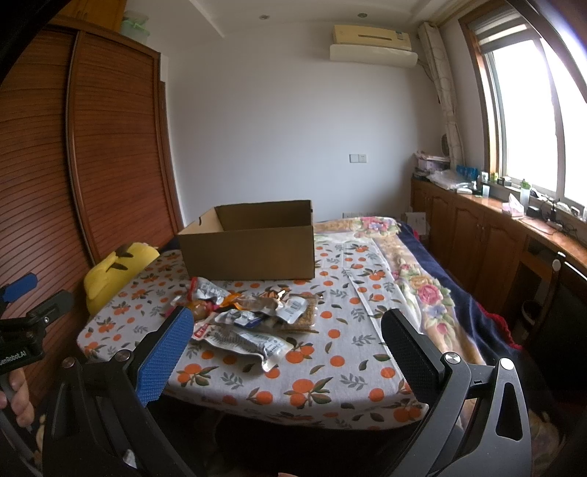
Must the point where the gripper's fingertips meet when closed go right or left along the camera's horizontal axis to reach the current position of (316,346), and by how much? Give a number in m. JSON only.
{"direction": "right", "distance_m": 0.043}

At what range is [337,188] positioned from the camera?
2185 mm

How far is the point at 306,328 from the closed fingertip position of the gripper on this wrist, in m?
0.228

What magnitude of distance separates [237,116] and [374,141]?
137.8cm

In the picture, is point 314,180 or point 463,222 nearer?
point 463,222

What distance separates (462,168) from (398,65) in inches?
47.86

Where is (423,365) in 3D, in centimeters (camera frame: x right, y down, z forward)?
(5.1, 4.6, 6.5)

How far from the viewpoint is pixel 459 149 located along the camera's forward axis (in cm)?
147.8

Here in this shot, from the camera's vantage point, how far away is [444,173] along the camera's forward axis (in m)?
1.586

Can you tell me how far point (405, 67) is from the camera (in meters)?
1.559

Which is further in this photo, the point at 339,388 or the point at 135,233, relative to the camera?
the point at 135,233

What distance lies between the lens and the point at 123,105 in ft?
2.541

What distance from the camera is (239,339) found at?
12.53 inches

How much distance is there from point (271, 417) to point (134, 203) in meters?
1.169

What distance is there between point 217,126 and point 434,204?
2.196 meters

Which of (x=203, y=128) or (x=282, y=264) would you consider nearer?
(x=282, y=264)

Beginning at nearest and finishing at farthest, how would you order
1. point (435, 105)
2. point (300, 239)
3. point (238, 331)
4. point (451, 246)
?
1. point (238, 331)
2. point (300, 239)
3. point (451, 246)
4. point (435, 105)

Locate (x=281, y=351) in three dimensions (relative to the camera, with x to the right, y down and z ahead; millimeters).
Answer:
(-8, 156, 298)

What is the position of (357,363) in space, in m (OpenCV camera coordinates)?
(0.097, 0.169, 0.274)

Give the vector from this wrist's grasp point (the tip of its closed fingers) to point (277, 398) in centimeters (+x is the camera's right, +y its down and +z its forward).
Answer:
(-1.4, 15.9, 10.6)

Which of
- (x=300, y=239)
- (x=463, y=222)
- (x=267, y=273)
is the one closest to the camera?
(x=300, y=239)

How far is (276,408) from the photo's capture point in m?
0.228

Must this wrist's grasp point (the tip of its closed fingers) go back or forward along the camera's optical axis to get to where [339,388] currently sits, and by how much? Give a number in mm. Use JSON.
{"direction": "forward", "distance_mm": 112}

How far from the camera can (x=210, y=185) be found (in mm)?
2263

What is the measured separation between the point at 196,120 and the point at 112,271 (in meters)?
1.937

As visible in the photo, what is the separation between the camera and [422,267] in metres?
0.915

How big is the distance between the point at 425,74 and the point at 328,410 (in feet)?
9.183
